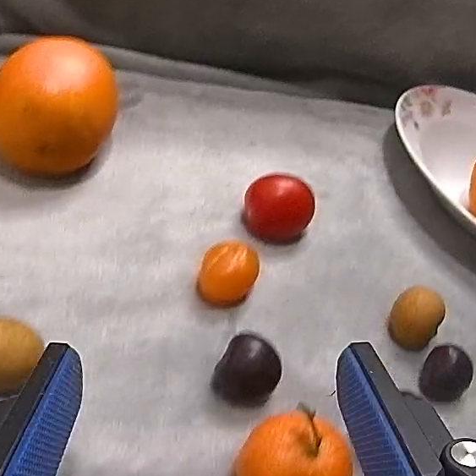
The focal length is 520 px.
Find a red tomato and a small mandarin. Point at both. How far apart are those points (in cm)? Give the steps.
Red tomato: at (280, 208), depth ~ 23.4 cm
Small mandarin: at (227, 274), depth ~ 20.6 cm
Difference across the image ~ 3.7 cm
Depth difference = 23.4 - 20.6 = 2.8 cm
Straight-line distance = sqrt(difference across the image**2 + depth difference**2) = sqrt(3.7**2 + 2.8**2) = 4.6 cm
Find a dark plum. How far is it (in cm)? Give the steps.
Position in the image: (248, 369)
Edges: (221, 356), (275, 388)
Span in pixels = sqrt((275 - 221)**2 + (388 - 356)**2) = 63 px
Real span ~ 2.3 cm
Distance = focal length * real span / span in pixels = 520 * 2.3 / 63 = 19.0 cm
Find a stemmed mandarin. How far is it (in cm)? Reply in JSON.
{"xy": [292, 468], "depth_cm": 13.8}
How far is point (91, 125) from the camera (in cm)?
22.7
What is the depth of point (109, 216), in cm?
23.4
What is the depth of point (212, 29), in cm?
32.2
